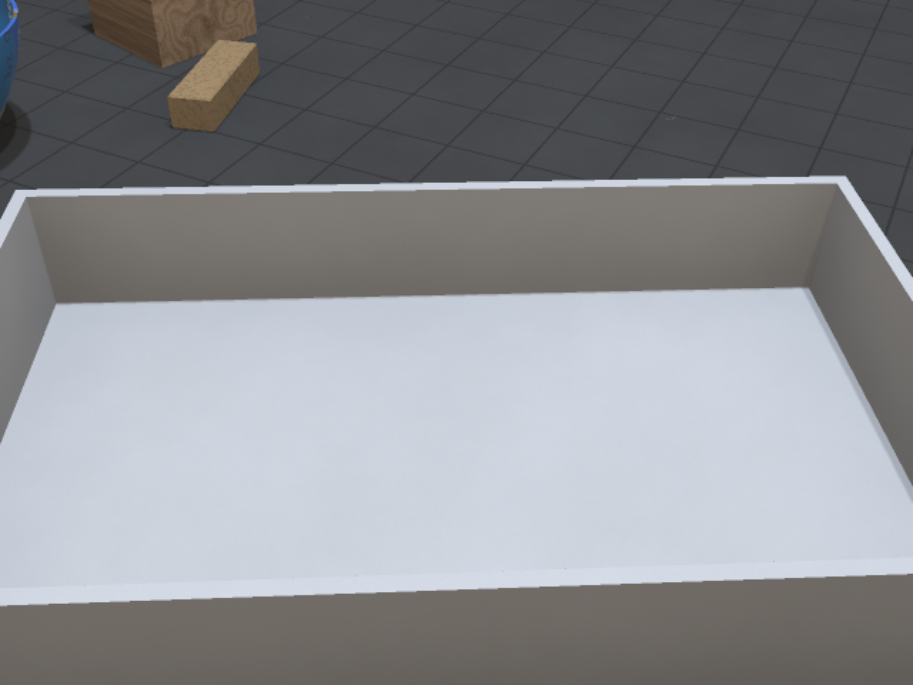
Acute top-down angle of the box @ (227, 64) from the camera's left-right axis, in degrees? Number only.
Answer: 79
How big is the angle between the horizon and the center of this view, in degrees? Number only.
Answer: 39
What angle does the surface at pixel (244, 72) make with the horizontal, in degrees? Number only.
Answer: 89
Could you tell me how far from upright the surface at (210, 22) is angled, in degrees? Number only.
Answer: 0
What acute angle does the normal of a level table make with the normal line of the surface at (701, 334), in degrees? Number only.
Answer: 0
